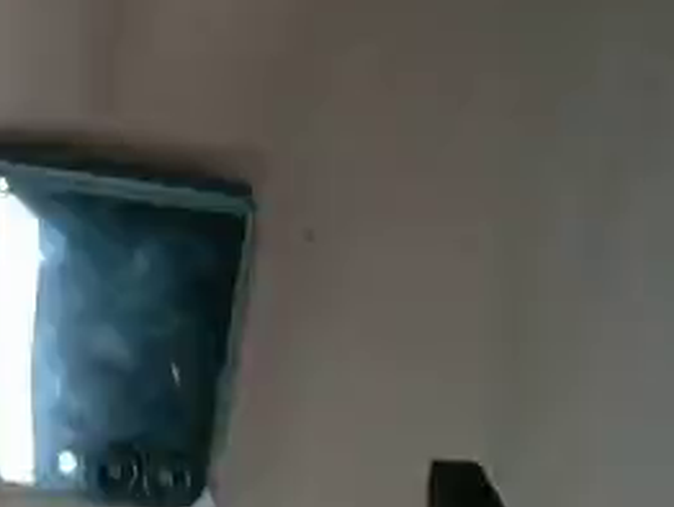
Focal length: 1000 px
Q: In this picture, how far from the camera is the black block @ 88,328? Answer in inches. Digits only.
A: 9.4
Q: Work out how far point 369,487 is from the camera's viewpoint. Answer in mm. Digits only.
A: 271
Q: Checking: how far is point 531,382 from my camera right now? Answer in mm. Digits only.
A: 266
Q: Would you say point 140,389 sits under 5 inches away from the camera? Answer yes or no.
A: No
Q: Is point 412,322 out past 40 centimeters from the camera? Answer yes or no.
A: No
